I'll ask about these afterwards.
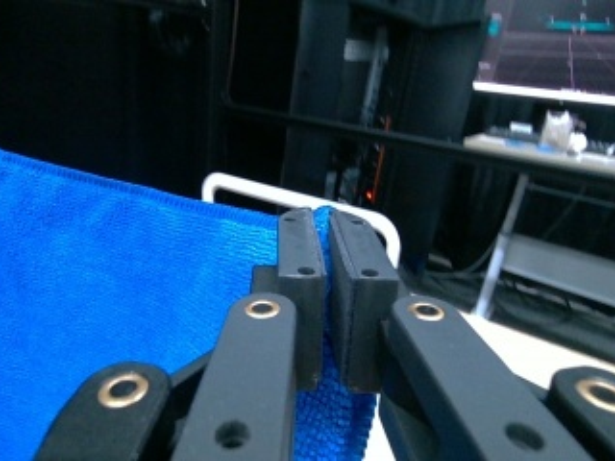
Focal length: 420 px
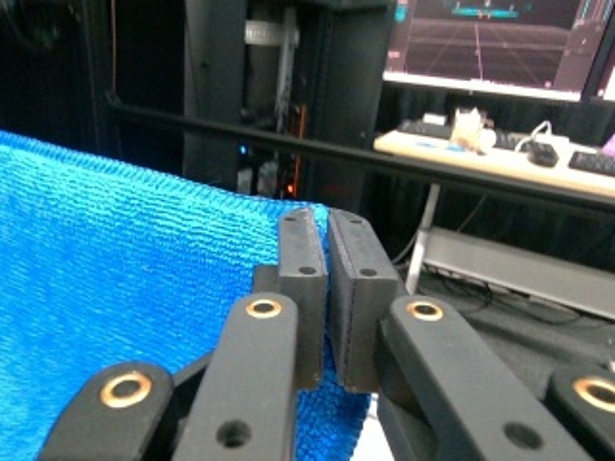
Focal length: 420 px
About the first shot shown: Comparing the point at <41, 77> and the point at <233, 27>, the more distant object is the point at <233, 27>.
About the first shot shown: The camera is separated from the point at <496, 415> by 5.2cm.
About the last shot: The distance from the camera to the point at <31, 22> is 112.1cm.
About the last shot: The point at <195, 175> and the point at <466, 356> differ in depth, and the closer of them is the point at <466, 356>.
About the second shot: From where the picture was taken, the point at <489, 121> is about 108.3cm away.
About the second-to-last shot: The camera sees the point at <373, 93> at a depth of 207.3cm.
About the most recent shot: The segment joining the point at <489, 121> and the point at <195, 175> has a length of 89.3cm.
